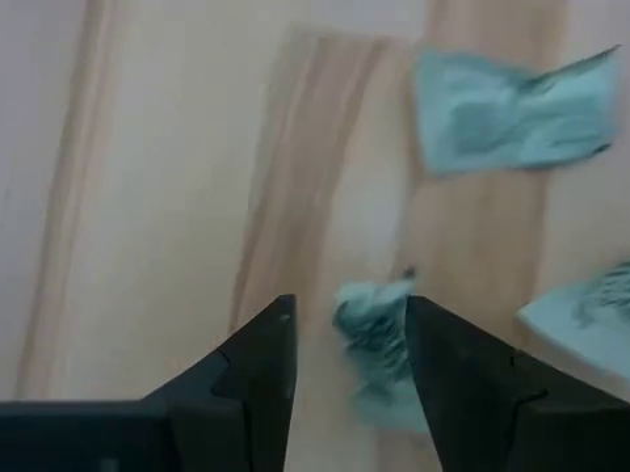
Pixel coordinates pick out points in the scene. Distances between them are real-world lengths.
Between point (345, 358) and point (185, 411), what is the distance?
0.283 feet

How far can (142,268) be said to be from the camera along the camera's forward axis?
0.393ft

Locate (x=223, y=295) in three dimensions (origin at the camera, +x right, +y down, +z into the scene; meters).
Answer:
(-0.026, 0.017, 0.120)

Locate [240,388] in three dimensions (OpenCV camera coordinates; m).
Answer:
(-0.011, 0.022, 0.061)

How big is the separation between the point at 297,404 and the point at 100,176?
0.086 metres

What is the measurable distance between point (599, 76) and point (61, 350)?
6.97 inches

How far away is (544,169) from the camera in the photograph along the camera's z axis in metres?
0.126

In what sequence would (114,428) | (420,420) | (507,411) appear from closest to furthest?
(114,428) < (507,411) < (420,420)

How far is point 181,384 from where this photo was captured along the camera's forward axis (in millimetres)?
62

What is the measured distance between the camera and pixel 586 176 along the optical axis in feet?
0.415

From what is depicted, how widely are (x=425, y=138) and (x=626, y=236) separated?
0.067m

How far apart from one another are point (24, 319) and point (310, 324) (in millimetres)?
80

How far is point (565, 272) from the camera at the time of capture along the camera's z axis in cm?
12.4

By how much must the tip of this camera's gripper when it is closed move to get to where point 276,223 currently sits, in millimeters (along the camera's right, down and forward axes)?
(-21, -24, 13)

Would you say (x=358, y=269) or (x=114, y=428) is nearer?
(x=114, y=428)

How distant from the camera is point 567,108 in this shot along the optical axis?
0.125 meters

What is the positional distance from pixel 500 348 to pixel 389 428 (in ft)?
0.185

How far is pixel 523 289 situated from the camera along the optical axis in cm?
12.3

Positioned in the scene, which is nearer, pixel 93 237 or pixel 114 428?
pixel 114 428

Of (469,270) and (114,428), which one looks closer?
(114,428)

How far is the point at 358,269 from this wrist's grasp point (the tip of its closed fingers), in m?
0.017

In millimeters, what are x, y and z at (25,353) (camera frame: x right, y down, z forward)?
(-81, 33, 117)

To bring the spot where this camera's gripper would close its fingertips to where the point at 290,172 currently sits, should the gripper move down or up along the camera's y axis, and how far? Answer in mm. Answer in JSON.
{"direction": "up", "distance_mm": 39}

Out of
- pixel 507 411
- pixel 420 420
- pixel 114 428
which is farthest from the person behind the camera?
pixel 420 420

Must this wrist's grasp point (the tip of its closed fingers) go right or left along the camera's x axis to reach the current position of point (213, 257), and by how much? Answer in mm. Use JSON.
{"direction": "left", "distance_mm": 39}

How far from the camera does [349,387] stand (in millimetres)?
119

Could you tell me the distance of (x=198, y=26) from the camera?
0.413 feet
